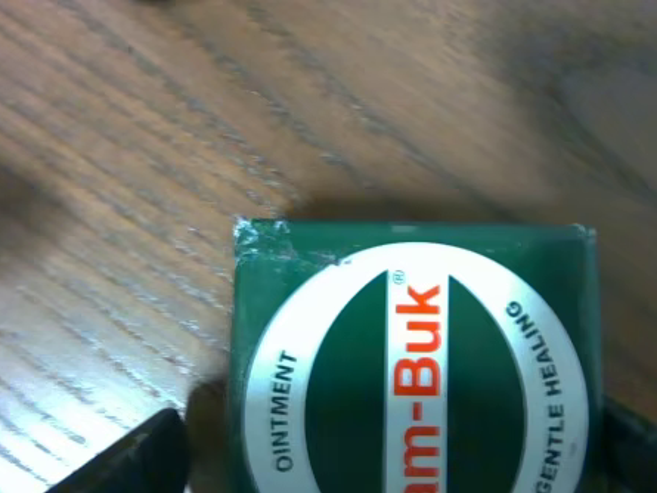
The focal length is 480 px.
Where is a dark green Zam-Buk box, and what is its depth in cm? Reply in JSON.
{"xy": [415, 363], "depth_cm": 7.8}
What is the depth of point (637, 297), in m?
0.109
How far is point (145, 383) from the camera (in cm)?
10.1
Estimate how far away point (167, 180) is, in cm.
10.4
